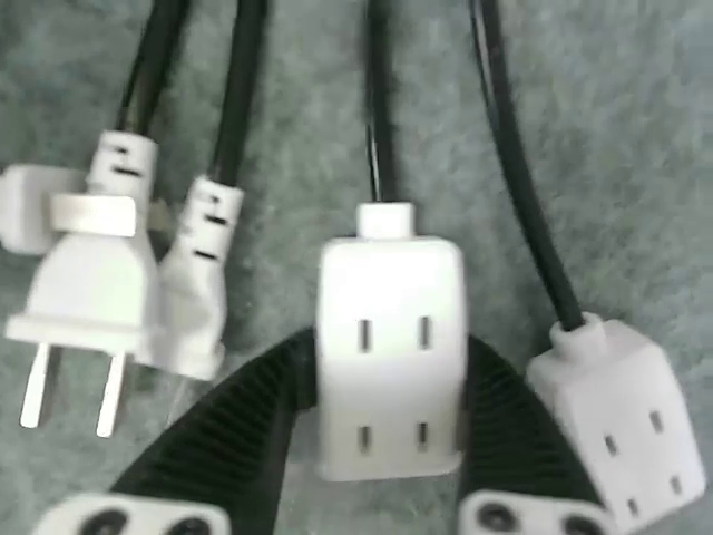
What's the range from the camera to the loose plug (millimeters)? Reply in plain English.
Around 84 mm.
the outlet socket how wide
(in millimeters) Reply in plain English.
Just about 31 mm.
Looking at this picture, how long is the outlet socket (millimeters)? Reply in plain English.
Around 59 mm long.
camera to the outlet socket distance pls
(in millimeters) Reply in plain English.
The camera is 102 mm from the outlet socket.
